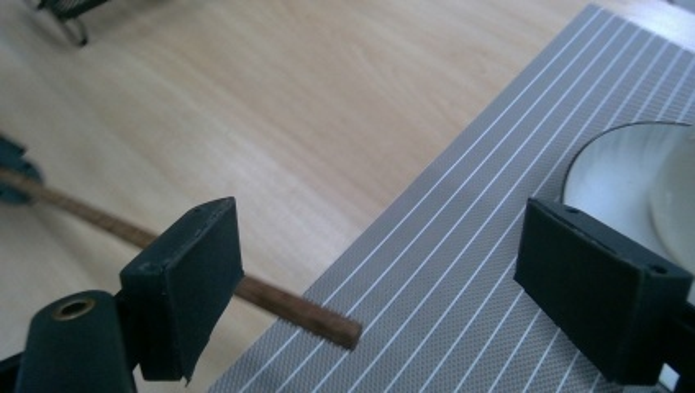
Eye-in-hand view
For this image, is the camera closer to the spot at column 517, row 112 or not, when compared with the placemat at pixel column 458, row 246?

no

